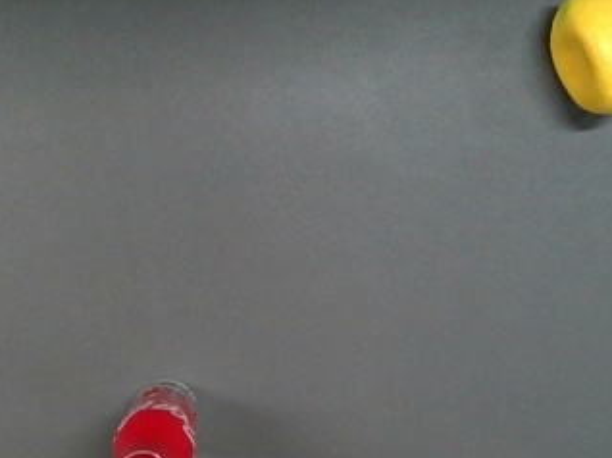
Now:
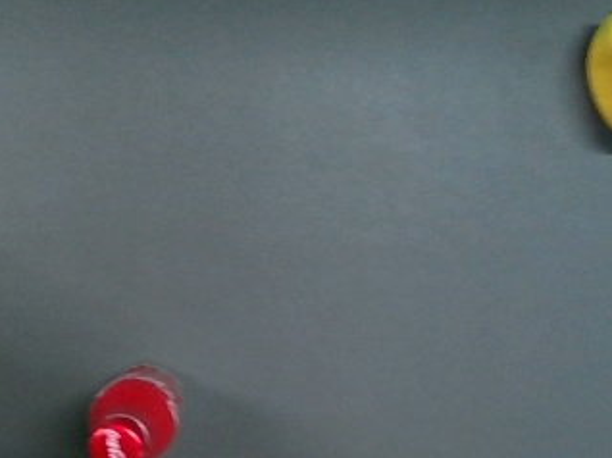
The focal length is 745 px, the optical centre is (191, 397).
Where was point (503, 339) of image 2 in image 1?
[495, 320]
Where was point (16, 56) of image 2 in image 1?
[2, 110]
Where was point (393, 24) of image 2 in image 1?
[357, 31]
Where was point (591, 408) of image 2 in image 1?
[588, 375]
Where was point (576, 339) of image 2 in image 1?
[566, 311]
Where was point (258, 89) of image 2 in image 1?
[235, 111]
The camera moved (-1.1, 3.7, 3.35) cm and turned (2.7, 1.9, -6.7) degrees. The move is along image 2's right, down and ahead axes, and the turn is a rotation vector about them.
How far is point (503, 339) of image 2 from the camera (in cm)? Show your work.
In image 1: (495, 320)
Lens distortion: small
With the camera's turn undone = (495, 320) rotated by (-2.7, -1.9, 6.7) degrees = (471, 390)
Parallax in y = 390 - 339 = 51 px
Pixels from centre = 390 - 397 = -7 px
Depth = (focal length × move down - pixels from centre × move ahead) / parallax = (745 × 3.7 - (-7) × 3.35) / 51 = (2756.5 - (-23.45)) / 51 = 2779.95 / 51 = 54.5 cm
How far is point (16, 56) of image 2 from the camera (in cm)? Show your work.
In image 1: (2, 110)
Lens distortion: small
With the camera's turn undone = (2, 110) rotated by (-2.7, -1.9, 6.7) degrees = (12, 126)
Parallax in y = 126 - 56 = 70 px
Pixels from centre = 126 - 397 = -271 px
Depth = (focal length × move down - pixels from centre × move ahead) / parallax = (745 × 3.7 - (-271) × 3.35) / 70 = (2756.5 - (-907.85)) / 70 = 3664.35 / 70 = 52.3 cm
